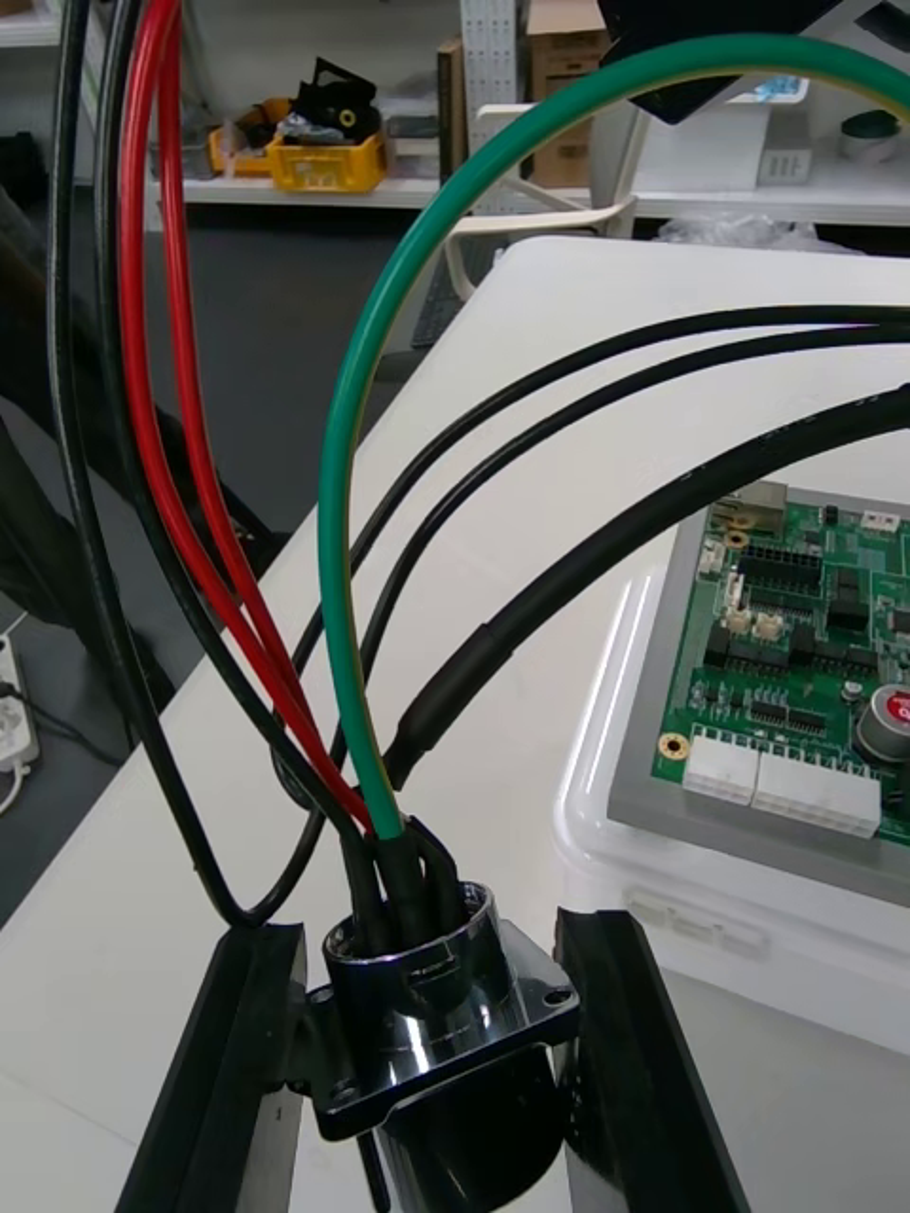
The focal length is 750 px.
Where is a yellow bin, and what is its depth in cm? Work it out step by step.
Pixel: (364, 165)
Edge pixels: (272, 168), (386, 162)
Size in pixels = sqrt((386 - 272)^2 + (168 - 162)^2) = 114 px
Real size ≈ 41.6 cm
Depth = focal length * real size / size in pixels = 750 * 41.6 / 114 = 273.7 cm
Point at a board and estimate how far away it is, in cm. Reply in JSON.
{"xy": [823, 561], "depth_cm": 27.6}
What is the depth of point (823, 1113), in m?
0.275
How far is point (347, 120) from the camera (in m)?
2.549
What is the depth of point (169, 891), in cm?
36.3
